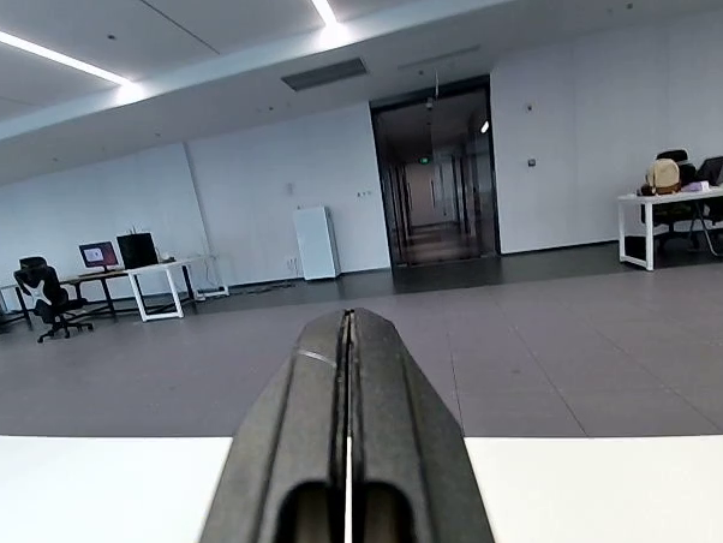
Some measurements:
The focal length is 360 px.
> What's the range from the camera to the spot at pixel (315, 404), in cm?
6.3 cm
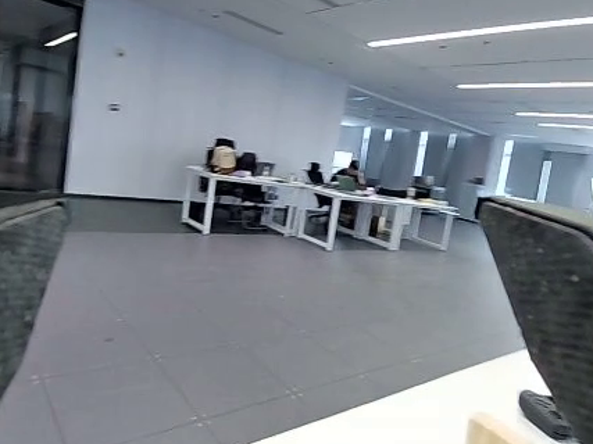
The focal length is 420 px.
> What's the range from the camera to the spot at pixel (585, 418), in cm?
7.8 cm
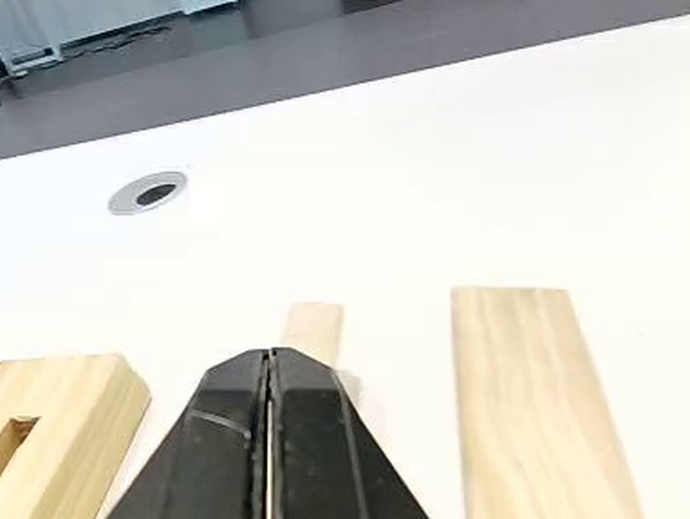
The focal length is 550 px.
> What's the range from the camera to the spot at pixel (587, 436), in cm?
14.0 cm
